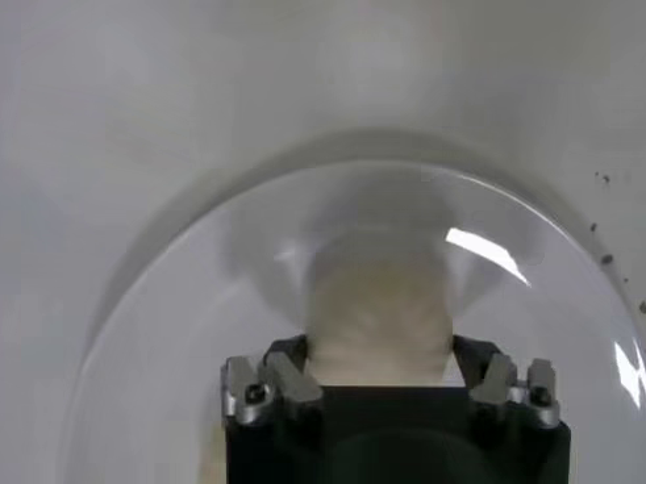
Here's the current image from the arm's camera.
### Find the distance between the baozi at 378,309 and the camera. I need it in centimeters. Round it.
22

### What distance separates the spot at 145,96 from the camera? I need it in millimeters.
242

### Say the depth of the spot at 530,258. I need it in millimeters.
228

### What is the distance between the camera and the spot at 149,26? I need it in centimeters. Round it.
24

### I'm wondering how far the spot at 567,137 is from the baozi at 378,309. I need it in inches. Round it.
6

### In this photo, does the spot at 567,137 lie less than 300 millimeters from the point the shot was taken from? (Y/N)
Y

